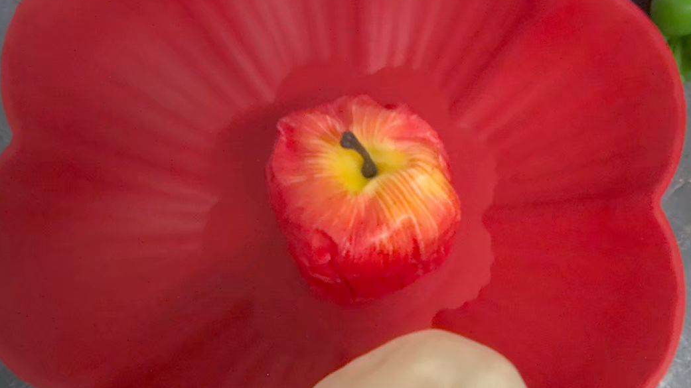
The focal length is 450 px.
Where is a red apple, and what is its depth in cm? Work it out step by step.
Position in the image: (367, 207)
Edge pixels: (279, 222), (448, 170)
Span in pixels = √((448 − 279)² + (222 − 170)²) = 177 px
True span ≈ 5.6 cm
Depth = focal length × true span / span in pixels = 450 × 5.6 / 177 = 14.2 cm
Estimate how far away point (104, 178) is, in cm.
17.6
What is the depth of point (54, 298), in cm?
15.9
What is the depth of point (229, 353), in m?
0.19
